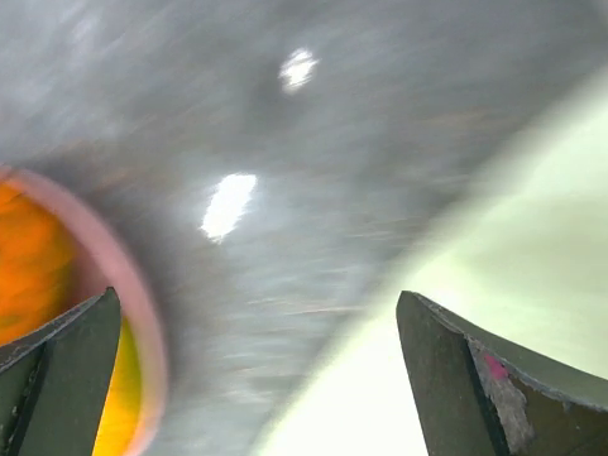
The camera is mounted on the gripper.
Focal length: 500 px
the spot at pixel (x=72, y=132) camera distance (mm)	260
farther of the spot at pixel (x=293, y=123) and the spot at pixel (x=154, y=214)	spot at pixel (x=154, y=214)
camera range to the spot at pixel (x=230, y=181) (mm)	239
Distance (the spot at pixel (x=293, y=123), the spot at pixel (x=436, y=61)) (mm)	64
the spot at pixel (x=52, y=267) / the spot at pixel (x=230, y=181) distance (mm)	97
depth of the spot at pixel (x=52, y=267) (mm)	232
